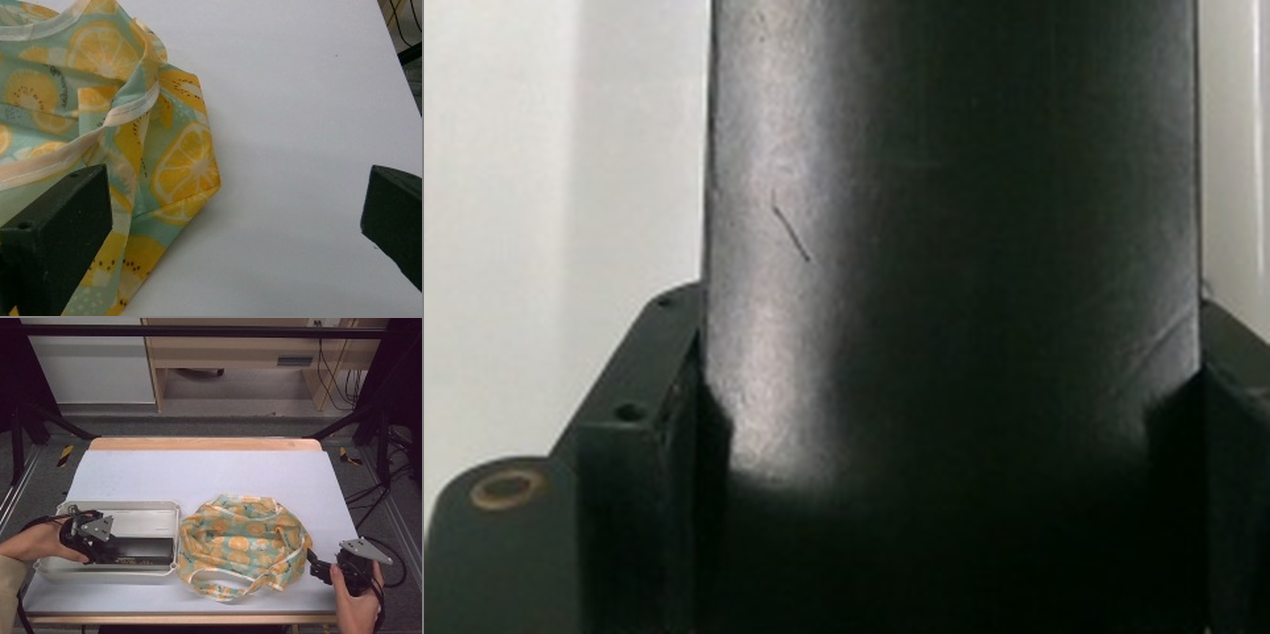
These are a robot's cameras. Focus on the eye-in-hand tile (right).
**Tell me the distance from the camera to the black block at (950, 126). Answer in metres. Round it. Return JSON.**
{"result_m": 0.08}

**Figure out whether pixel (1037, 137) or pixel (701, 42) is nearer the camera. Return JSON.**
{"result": "pixel (1037, 137)"}

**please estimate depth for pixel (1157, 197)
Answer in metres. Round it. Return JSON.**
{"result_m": 0.08}

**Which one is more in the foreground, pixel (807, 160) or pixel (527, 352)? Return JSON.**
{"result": "pixel (807, 160)"}

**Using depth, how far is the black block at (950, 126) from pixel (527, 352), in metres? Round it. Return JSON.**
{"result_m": 0.10}

